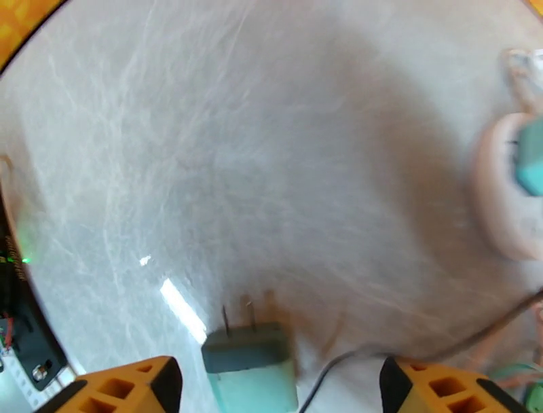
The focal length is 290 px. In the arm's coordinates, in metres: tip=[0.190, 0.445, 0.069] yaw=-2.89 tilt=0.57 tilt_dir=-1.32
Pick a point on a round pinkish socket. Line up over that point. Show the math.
Round pinkish socket: pixel (503, 197)
Where the gripper would land: (285, 326)
Gap right in the picture ≈ 0.124 m
Gap up in the picture ≈ 0.064 m
Picture right, in the arm's axes = (cos(yaw), sin(yaw)) = (cos(-2.89), sin(-2.89)) = (-0.969, -0.249)
Picture up, in the arm's axes = (-sin(yaw), cos(yaw)) = (0.249, -0.969)
Move = gap right × picture right + gap up × picture up = 0.124 × (-0.969, -0.249) + 0.064 × (0.249, -0.969) = (-0.104, -0.093) m
Target = tip + move = (0.190, 0.445) + (-0.104, -0.093) = (0.086, 0.352) m
Length of the move = √((-0.104)² + (-0.093)²) = 0.140 m
Lined up already (within 0.02 m)? 0.140 ≥ 0.02, so no
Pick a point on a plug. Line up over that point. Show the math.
Plug: pixel (249, 367)
Where the gripper would land: (285, 326)
Gap right in the picture ≈ -0.018 m
Gap up in the picture ≈ -0.019 m
Picture right, in the arm's axes = (cos(yaw), sin(yaw)) = (cos(-2.89), sin(-2.89)) = (-0.969, -0.249)
Picture up, in the arm's axes = (-sin(yaw), cos(yaw)) = (0.249, -0.969)
Move = gap right × picture right + gap up × picture up = -0.018 × (-0.969, -0.249) + (-0.019) × (0.249, -0.969) = (0.013, 0.023) m
Target = tip + move = (0.190, 0.445) + (0.013, 0.023) = (0.203, 0.468) m
Length of the move = √(0.013² + 0.023²) = 0.026 m
Lined up already (within 0.02 m)? 0.026 ≥ 0.02, so no
